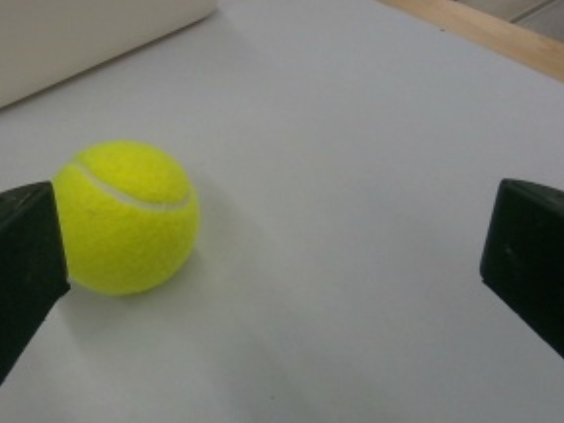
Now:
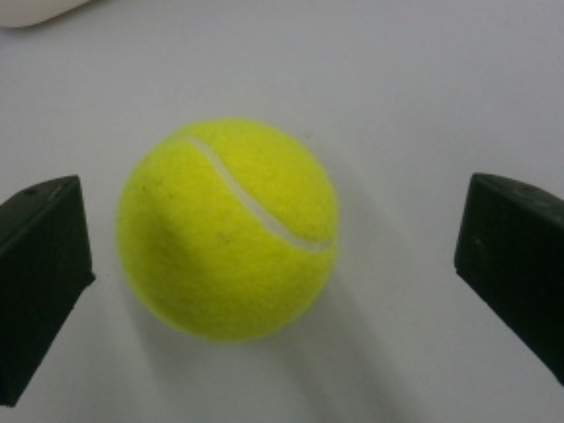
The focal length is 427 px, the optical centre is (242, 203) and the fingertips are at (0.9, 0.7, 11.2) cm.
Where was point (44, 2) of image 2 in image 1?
out of view
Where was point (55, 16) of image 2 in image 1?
[6, 105]
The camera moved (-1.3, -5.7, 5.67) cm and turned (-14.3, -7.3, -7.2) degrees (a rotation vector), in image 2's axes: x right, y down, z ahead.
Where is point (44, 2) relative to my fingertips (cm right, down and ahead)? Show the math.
In image 1: out of view, so can't triangulate
Depth ≈ 20.7 cm
Right of the camera = (x - centre x) · depth / focal length = (44 - 242) · 20.7 / 427 = -9.6 cm
Down from the camera = (y - centre y) · depth / focal length = (2 - 203) · 20.7 / 427 = -9.7 cm
From the fingertips = (right, down, depth) - fingertips = (-9.6, -9.7, 20.7) - (0.9, 0.7, 11.2) = (-10.5, -10.4, 9.5) cm
Between the fingers? no
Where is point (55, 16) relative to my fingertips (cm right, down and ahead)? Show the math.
In image 1: (6, 105)
Lens distortion: small
With the camera's turn undone = (6, 105) rotated by (14.3, 7.3, 7.2) degrees = (74, -34)
Shift in y = -34 - 16 = -50 px
Pixels from centre = -34 - 203 = -237 px
Depth = (focal length · move down - pixels from centre · move ahead) / shift = (427 · (-5.7) - (-237) · 5.67) / (-50) = (-2433.9 - (-1343.79)) / (-50) = -1090.11 / (-50) = 21.8 cm
Right of the camera = (x - centre x) · depth / focal length = (55 - 242) · 21.8 / 427 = -9.5 cm
Down from the camera = (y - centre y) · depth / focal length = (16 - 203) · 21.8 / 427 = -9.5 cm
From the fingertips = (right, down, depth) - fingertips = (-9.5, -9.5, 21.8) - (0.9, 0.7, 11.2) = (-10.4, -10.2, 10.6) cm
Between the fingers? no
